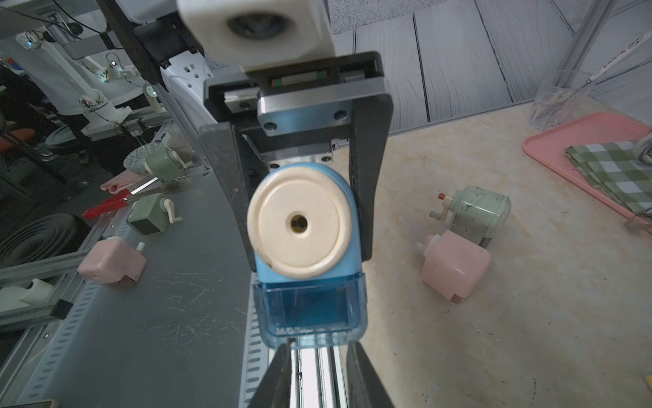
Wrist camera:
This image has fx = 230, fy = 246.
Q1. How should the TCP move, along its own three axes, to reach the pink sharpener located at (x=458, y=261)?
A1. Right by 0.172 meters; down by 0.088 meters; forward by 0.175 meters

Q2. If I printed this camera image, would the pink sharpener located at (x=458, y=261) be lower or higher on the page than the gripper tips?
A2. Higher

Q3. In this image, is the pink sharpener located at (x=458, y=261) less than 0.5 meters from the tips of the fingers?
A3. Yes

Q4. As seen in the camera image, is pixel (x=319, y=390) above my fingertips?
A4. No

